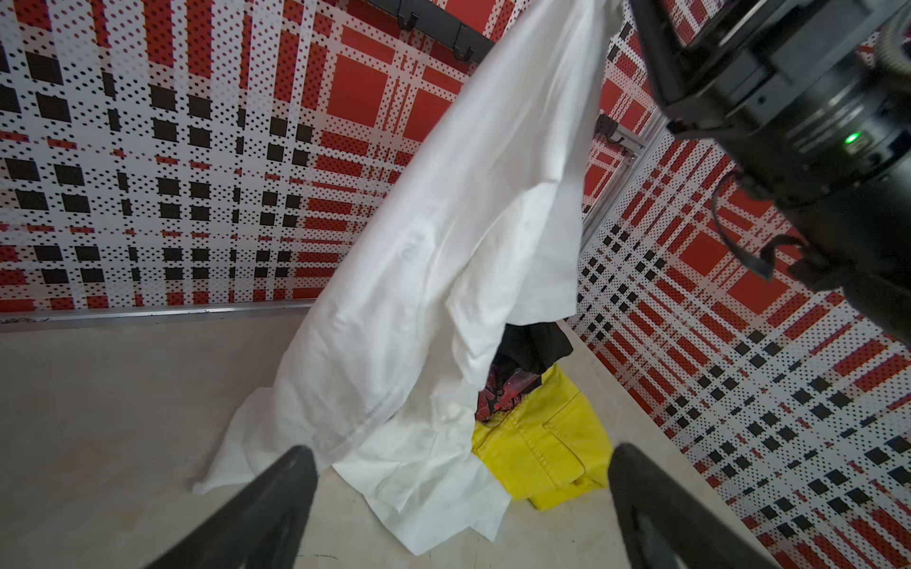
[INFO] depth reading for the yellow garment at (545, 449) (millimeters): 465
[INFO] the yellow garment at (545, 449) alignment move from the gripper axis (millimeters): 129 to the right and 325 down
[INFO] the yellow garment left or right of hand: right
